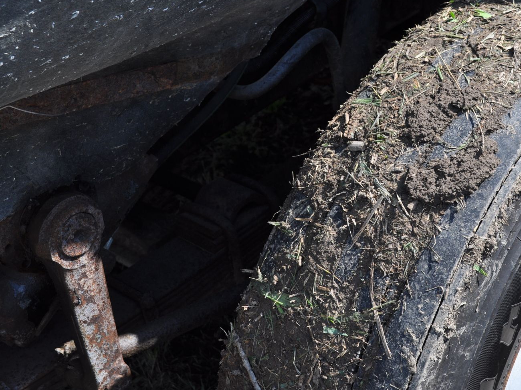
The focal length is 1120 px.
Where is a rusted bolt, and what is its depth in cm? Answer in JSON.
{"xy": [78, 235], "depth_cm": 128.7}
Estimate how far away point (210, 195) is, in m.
1.661
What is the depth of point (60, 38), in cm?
110.6
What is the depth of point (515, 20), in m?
1.365
